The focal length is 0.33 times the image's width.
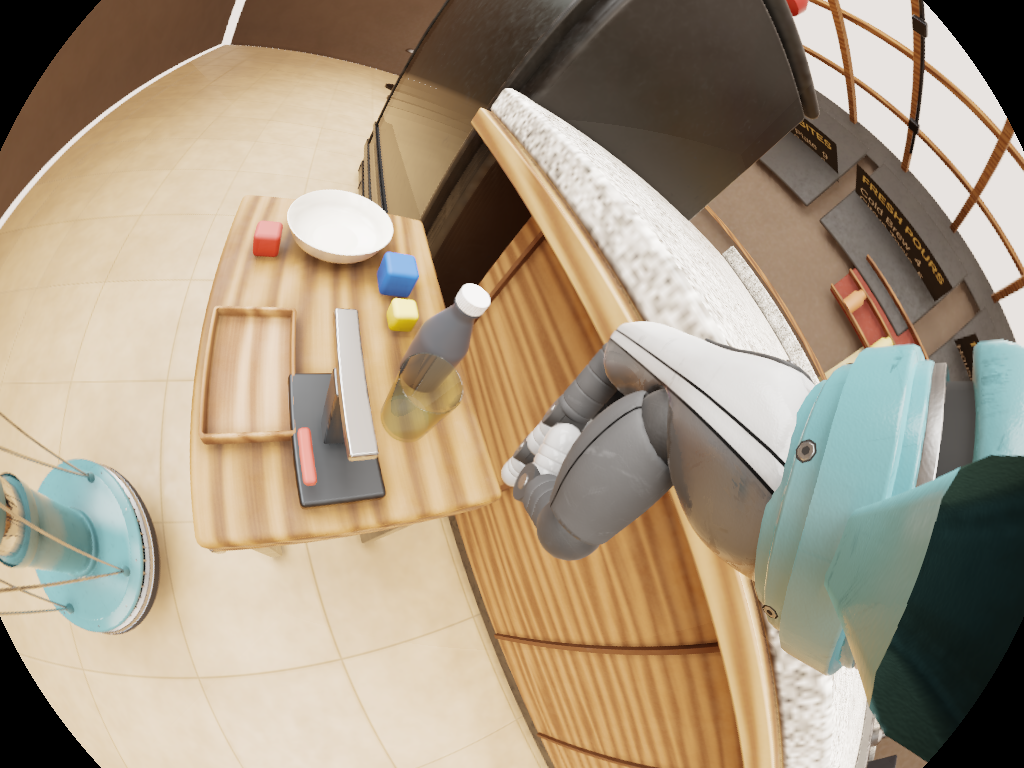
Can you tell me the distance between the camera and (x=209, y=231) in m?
1.079

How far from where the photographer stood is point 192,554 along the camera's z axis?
0.602m

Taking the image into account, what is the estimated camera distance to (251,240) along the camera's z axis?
400mm

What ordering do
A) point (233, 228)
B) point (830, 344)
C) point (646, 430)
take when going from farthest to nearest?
point (830, 344)
point (233, 228)
point (646, 430)

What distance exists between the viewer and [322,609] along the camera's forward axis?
775 millimetres

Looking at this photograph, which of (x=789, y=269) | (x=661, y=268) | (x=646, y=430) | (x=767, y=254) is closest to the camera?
(x=646, y=430)

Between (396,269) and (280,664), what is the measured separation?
1.144m

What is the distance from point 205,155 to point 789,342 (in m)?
3.635

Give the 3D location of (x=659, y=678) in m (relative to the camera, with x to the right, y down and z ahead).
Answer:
(0.327, 0.652, 0.498)

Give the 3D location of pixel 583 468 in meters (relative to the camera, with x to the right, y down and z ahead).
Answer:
(0.019, 0.023, 0.087)

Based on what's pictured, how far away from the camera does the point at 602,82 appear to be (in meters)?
0.572

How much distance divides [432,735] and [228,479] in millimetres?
1171

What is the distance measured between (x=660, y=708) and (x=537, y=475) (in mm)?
869

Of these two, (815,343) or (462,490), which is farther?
(815,343)

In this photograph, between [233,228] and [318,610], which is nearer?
[233,228]

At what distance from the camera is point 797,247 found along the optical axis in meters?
2.825

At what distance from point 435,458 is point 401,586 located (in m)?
0.841

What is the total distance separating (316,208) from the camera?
1.588 feet

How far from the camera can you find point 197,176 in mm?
1116

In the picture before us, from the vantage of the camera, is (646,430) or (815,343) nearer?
(646,430)

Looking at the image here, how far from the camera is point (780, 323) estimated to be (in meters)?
1.314

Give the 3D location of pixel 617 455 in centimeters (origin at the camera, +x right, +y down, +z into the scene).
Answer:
(2.6, 1.8, 8.1)

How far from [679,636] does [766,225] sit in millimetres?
4622
